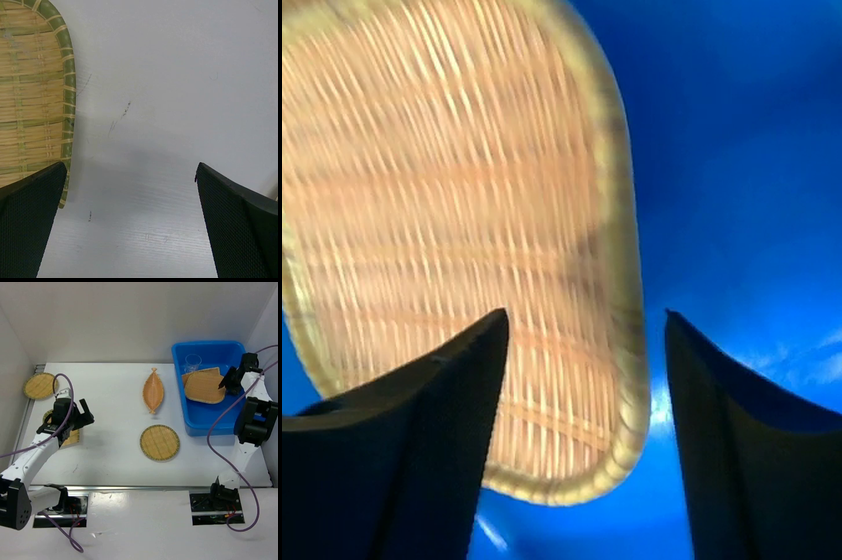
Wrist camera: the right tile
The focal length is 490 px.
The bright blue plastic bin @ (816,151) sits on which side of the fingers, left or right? Right
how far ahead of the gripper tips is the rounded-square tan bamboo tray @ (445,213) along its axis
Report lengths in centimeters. Around 6.1 cm
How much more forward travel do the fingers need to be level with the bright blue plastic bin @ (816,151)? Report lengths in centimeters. Around 7.2 cm
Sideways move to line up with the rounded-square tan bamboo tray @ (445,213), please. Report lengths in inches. Left 2.4 in
